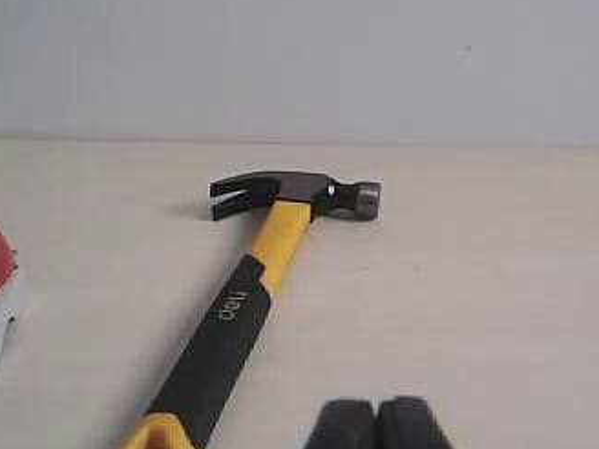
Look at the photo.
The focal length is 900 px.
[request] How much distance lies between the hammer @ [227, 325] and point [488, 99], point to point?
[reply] Roughly 33.3 cm
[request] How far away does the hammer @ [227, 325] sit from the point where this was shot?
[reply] Roughly 42.9 cm
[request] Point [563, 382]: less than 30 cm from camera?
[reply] No
